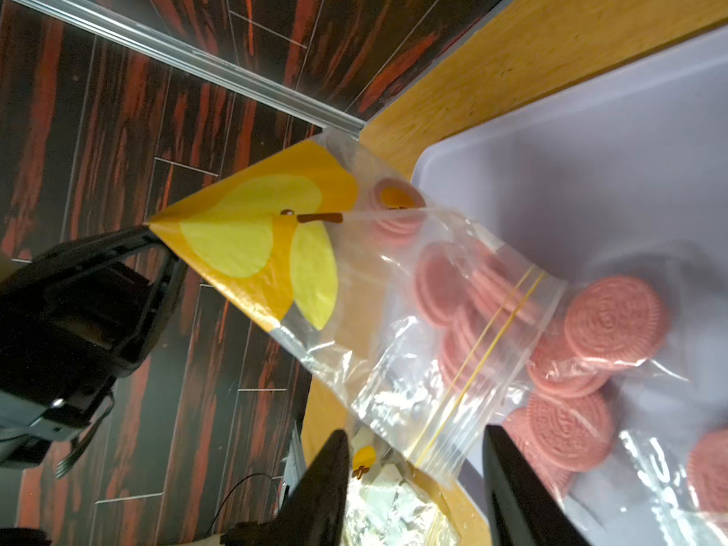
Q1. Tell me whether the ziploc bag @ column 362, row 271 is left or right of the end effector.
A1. Left.

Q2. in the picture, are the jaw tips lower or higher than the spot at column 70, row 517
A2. Higher.

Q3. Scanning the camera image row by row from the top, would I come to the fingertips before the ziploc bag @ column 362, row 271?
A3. No.

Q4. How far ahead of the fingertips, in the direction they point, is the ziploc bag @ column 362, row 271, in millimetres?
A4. 79 millimetres.

